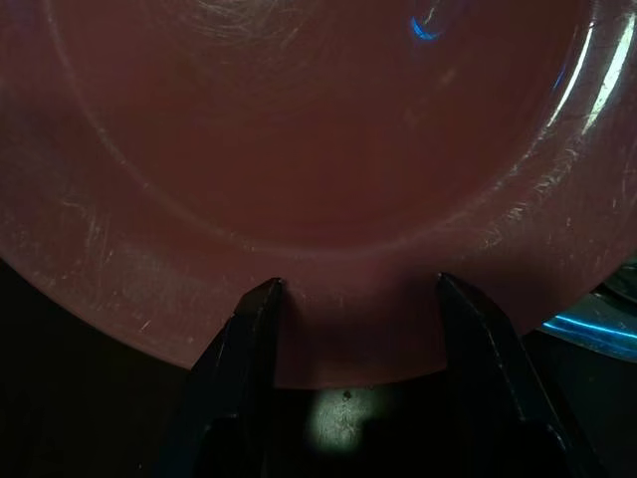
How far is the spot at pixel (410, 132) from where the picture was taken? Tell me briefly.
Depth: 10.8 cm.
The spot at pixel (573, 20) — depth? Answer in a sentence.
The camera is 10.1 cm from the spot at pixel (573, 20).
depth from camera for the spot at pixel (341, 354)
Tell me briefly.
10.4 cm or so.
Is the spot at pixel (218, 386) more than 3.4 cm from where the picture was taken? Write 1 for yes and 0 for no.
1
